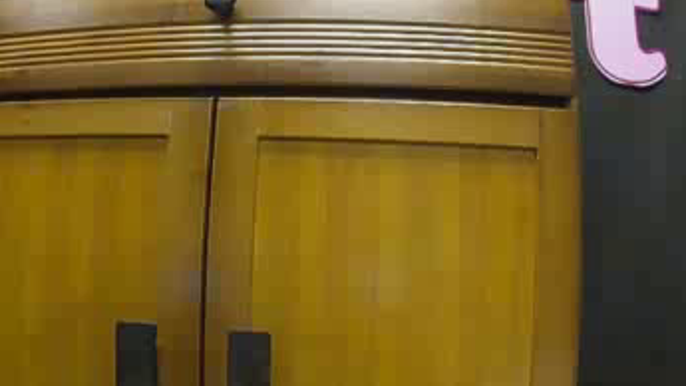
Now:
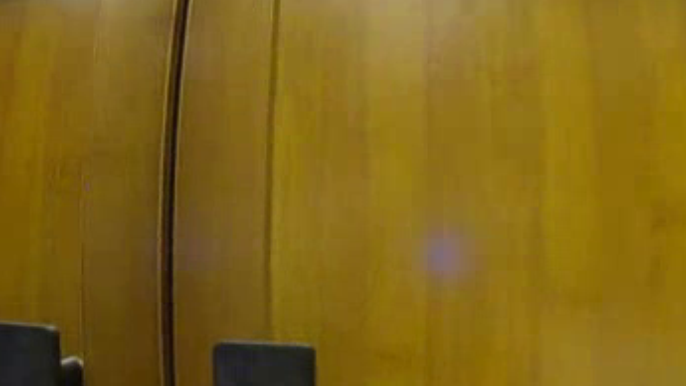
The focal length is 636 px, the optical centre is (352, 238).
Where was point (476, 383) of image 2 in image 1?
[344, 356]
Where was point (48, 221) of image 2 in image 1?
[140, 273]
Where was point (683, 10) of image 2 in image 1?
[464, 175]
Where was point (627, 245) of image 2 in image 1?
[419, 295]
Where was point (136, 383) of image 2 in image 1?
[183, 353]
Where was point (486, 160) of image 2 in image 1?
[352, 253]
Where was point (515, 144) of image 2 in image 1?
[367, 246]
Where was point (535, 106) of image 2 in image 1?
[378, 227]
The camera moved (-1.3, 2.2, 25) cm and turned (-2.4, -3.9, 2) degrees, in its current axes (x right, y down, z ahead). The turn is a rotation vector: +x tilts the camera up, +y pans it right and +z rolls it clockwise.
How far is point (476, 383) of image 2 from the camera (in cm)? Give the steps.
Match in image 1: (344, 356)
Lens distortion: too large to triangulate
Depth by eye ~ 20.8 cm
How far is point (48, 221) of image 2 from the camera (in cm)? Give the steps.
Match in image 1: (140, 273)
Lens distortion: too large to triangulate
Depth by eye ~ 21.7 cm
